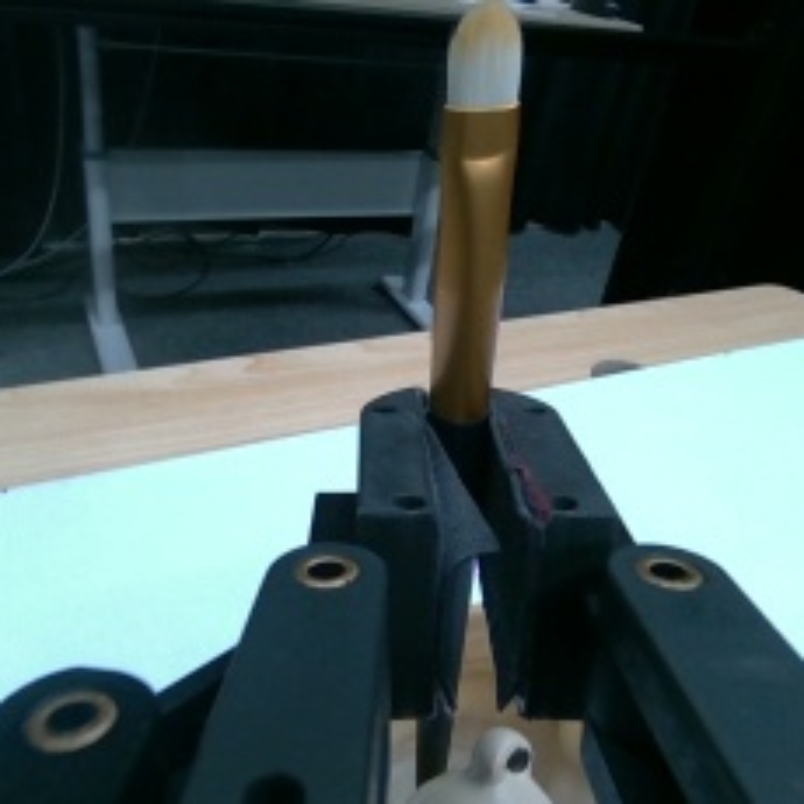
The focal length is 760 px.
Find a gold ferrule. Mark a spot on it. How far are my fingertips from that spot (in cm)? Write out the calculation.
Where the fingertips would meet: pixel (443, 470), depth ~ 11.4 cm
Gold ferrule: pixel (477, 141), depth ~ 8.8 cm
Ahead = object depth - fingertip depth = 8.8 - 11.4 = -2.6 cm
Right of the fingertips ~ 0.2 cm
Down from the fingertips ~ -4.0 cm
Distance = sqrt(ahead**2 + right**2 + down**2) = sqrt((-2.6)**2 + 0.2**2 + (-4.0)**2) = 4.8 cm
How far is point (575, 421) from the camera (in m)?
0.382
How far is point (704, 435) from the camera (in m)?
0.389
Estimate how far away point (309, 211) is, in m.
1.716
